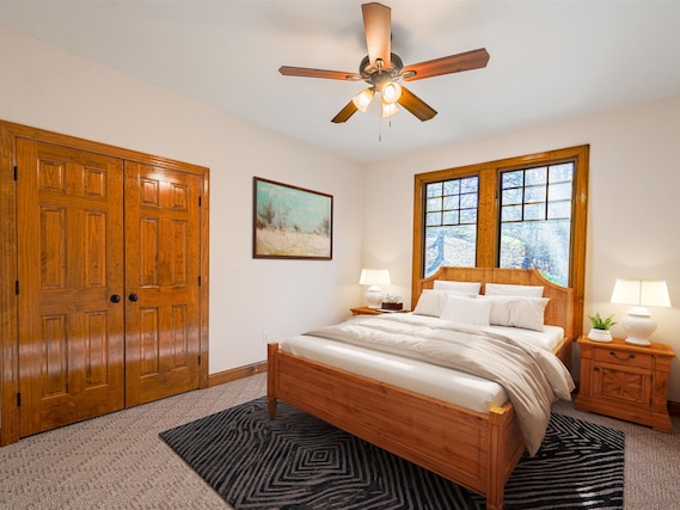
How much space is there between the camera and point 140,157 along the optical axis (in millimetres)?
2917

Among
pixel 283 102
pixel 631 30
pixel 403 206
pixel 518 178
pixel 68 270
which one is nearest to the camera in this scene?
pixel 631 30

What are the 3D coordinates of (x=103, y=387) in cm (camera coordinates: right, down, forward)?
(-188, 106, 274)

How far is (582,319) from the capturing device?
3303mm

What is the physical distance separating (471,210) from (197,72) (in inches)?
129

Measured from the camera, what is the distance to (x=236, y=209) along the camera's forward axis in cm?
361

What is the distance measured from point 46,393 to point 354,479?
89.2 inches

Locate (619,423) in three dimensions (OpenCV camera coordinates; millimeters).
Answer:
(2264, 1362, 2665)

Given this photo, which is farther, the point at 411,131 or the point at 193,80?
the point at 411,131

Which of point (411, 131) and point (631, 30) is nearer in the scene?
point (631, 30)

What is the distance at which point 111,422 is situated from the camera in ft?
8.72

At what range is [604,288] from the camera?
3198 millimetres

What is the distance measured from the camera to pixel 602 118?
3.23 metres

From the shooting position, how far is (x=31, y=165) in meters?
2.40

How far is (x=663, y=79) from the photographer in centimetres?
261

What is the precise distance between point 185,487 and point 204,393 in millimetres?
1384

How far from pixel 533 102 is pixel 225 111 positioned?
2.98 m

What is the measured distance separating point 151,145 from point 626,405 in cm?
455

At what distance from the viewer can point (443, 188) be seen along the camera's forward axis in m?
4.45

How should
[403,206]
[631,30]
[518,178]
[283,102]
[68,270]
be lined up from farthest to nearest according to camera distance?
[403,206], [518,178], [283,102], [68,270], [631,30]

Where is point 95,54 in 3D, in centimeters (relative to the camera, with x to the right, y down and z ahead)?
(-182, -150, 256)

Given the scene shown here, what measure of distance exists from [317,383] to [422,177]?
125 inches

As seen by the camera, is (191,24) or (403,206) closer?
(191,24)
